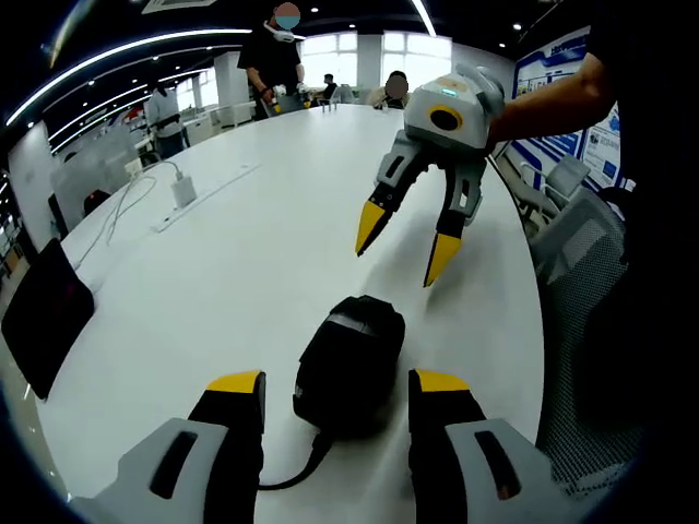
How far is pixel column 211, row 222 from where the picture was taken? Answer in centimetres. Number only.
33.3
Compute the depth of pixel column 403, row 154 in camera coordinates. Answer in centimetres. Number only.
18.9
Compute the norm of the vector from pixel column 429, row 201 to pixel column 375, row 253. Answer in centimetres. Number only.
18.3
